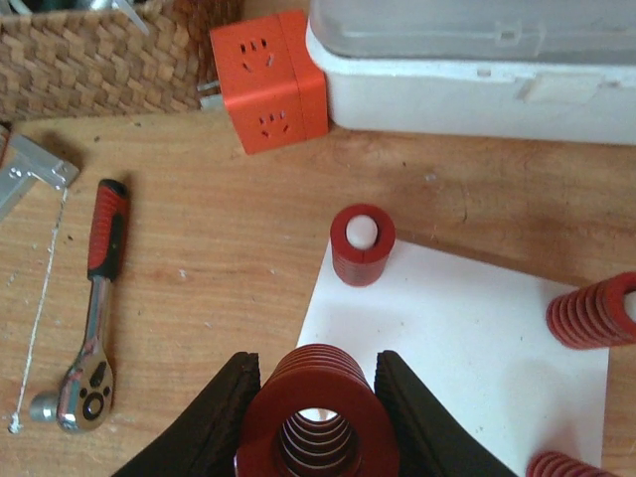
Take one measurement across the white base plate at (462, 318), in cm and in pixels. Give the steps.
Real size: about 15.8 cm
Edge pixels: (307, 314), (604, 397)
Size in the image = sqrt((604 - 307)^2 + (397 - 314)^2) = 308 px
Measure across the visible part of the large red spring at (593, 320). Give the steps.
Real size: about 3.0 cm
Edge pixels: (590, 286), (596, 347)
Size in the image = sqrt((596 - 590)^2 + (347 - 286)^2) = 61 px
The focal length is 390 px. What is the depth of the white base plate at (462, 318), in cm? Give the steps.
Depth = focal length * real size / size in the image = 390 * 15.8 / 308 = 20.0 cm
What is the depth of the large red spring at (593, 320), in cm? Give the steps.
Depth = focal length * real size / size in the image = 390 * 3.0 / 61 = 19.2 cm
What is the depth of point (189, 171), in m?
0.269
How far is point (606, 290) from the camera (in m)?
0.165
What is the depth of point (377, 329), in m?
0.213
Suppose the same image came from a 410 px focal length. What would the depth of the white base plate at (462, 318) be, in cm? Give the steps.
Depth = focal length * real size / size in the image = 410 * 15.8 / 308 = 21.0 cm
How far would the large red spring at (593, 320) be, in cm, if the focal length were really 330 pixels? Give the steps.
Depth = focal length * real size / size in the image = 330 * 3.0 / 61 = 16.2 cm
